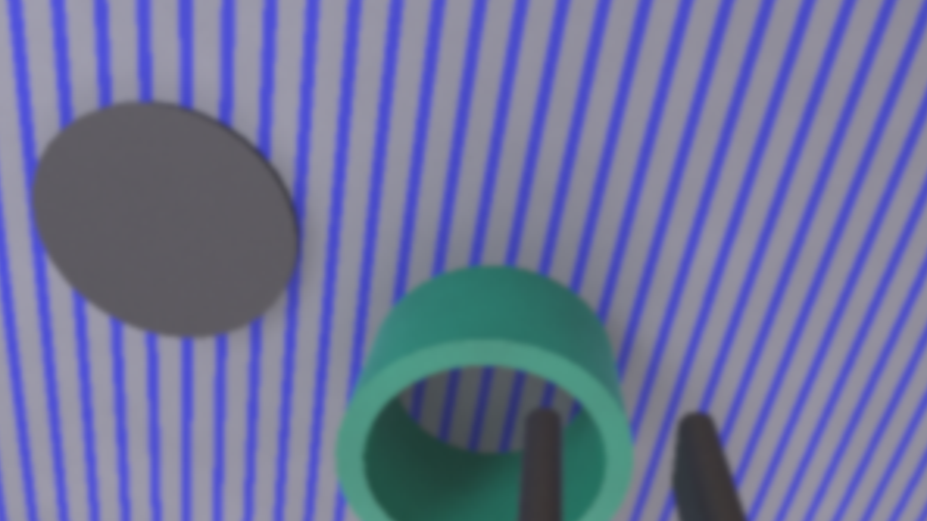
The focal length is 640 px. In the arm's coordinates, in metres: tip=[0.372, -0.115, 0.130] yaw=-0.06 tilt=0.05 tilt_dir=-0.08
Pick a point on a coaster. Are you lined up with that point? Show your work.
Coaster: pixel (166, 219)
Where the gripper would land: (568, 177)
Offset right in the picture ≈ -0.134 m
Offset up in the picture ≈ -0.014 m
Picture right, in the arm's axes = (cos(yaw), sin(yaw)) = (cos(-0.06), sin(-0.06)) = (0.998, -0.060)
Picture up, in the arm's axes = (-sin(yaw), cos(yaw)) = (0.060, 0.998)
Move = offset right * picture right + offset up * picture up = -0.134 * (0.998, -0.060) + (-0.014) * (0.060, 0.998) = (-0.135, -0.006) m
Goal = tip + move = (0.372, -0.115) + (-0.135, -0.006) = (0.237, -0.121) m
Length of the move = sqrt((-0.135)^2 + (-0.006)^2) = 0.135 m
Lined up (within 0.02 m)? 0.135 >= 0.02, so no
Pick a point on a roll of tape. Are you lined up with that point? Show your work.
Roll of tape: pixel (460, 485)
Where the gripper would land: (568, 177)
Offset right in the picture ≈ -0.039 m
Offset up in the picture ≈ -0.115 m
Picture right, in the arm's axes = (cos(yaw), sin(yaw)) = (cos(-0.06), sin(-0.06)) = (0.998, -0.060)
Picture up, in the arm's axes = (-sin(yaw), cos(yaw)) = (0.060, 0.998)
Move = offset right * picture right + offset up * picture up = -0.039 * (0.998, -0.060) + (-0.115) * (0.060, 0.998) = (-0.046, -0.112) m
Goal = tip + move = (0.372, -0.115) + (-0.046, -0.112) = (0.326, -0.227) m
Length of the move = sqrt((-0.046)^2 + (-0.112)^2) = 0.121 m
Lined up (within 0.02 m)? 0.121 >= 0.02, so no
